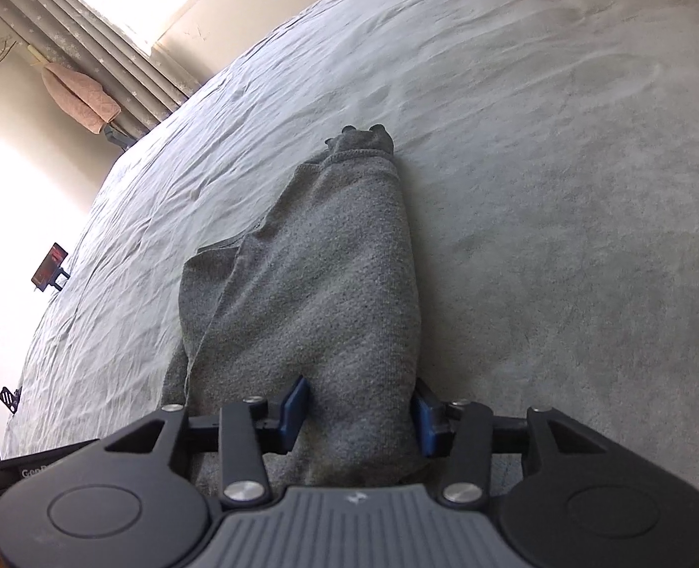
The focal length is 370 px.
<question>The spot at <216, 98> closer than 110 centimeters to the lens? Yes or no?</question>
<answer>yes</answer>
<question>For my depth test, please say which of the spot at <176, 130> and the spot at <113, 65> is the farther object.</question>
<answer>the spot at <113, 65></answer>
<question>Compared to the spot at <562, 256>, how much farther from the lens is the spot at <271, 26>?</question>
<answer>about 177.4 centimeters</answer>
